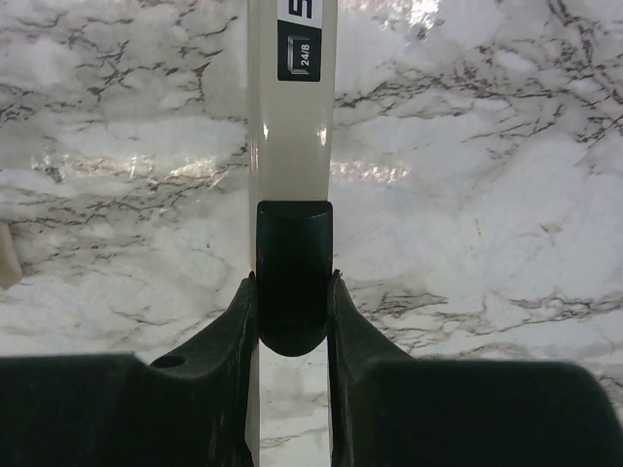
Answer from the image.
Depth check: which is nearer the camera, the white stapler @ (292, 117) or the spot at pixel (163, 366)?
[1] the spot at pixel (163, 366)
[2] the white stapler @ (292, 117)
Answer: [1] the spot at pixel (163, 366)
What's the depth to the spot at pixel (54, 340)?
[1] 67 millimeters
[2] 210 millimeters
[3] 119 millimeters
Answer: [2] 210 millimeters
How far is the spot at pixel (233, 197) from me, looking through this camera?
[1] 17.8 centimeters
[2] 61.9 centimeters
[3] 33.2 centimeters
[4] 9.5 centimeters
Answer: [1] 17.8 centimeters
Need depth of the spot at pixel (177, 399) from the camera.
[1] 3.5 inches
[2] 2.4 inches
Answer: [2] 2.4 inches
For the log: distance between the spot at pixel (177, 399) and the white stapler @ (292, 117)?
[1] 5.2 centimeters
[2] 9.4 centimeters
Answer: [2] 9.4 centimeters
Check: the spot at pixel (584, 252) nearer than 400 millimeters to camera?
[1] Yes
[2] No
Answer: [1] Yes
